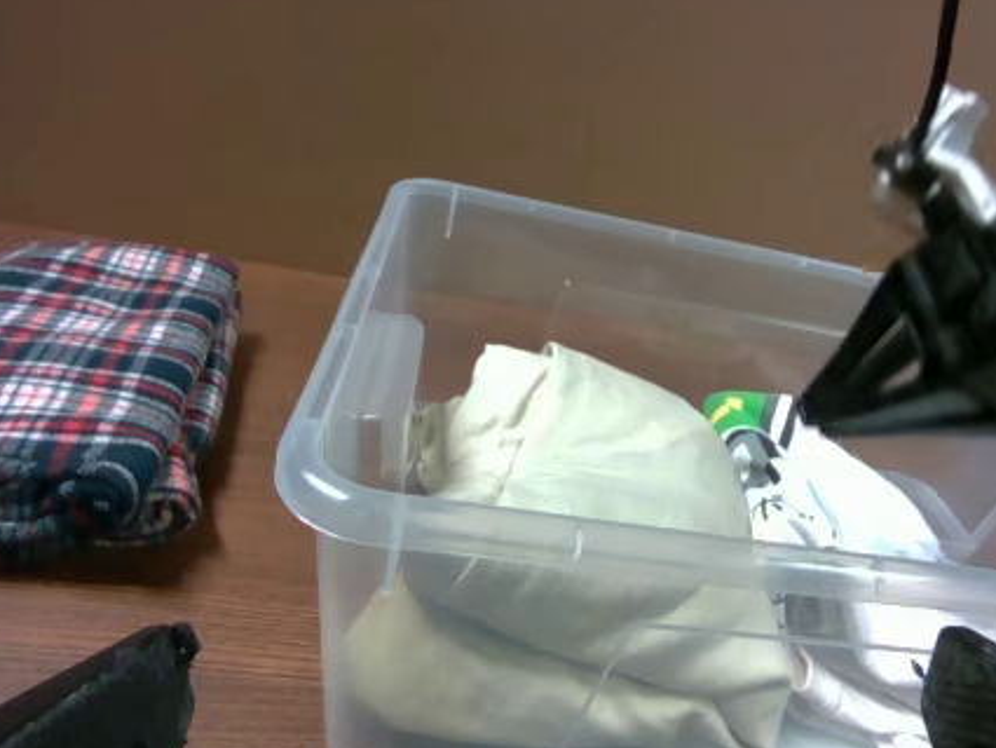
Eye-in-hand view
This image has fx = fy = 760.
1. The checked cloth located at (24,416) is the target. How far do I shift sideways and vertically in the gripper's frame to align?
It's 0.210 m to the left and 0.064 m down.
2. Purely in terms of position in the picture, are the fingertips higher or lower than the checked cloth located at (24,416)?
The fingertips are lower in the picture.
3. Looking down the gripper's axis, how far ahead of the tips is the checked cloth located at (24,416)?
Approx. 0.189 m.
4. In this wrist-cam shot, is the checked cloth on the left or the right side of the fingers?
The answer is left.
